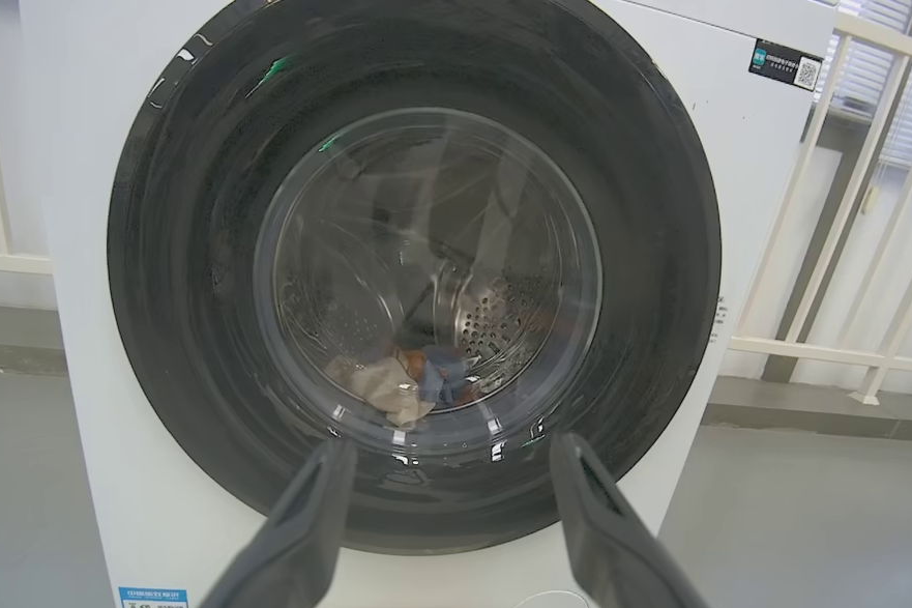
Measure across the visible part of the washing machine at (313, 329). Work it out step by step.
Physical size ≈ 55.8 cm
Endpoints: (63, 329), (731, 329)
Apparent size = 731 − 63 = 668 px
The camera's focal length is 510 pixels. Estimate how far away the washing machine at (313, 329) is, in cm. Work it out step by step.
Depth = focal length × physical size / apparent size = 510 × 55.8 / 668 = 42.6 cm
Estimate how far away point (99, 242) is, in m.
0.359
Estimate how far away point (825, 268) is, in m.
1.103
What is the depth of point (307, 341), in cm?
44.3
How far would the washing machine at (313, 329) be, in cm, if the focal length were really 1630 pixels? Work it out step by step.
Depth = focal length × physical size / apparent size = 1630 × 55.8 / 668 = 136.2 cm
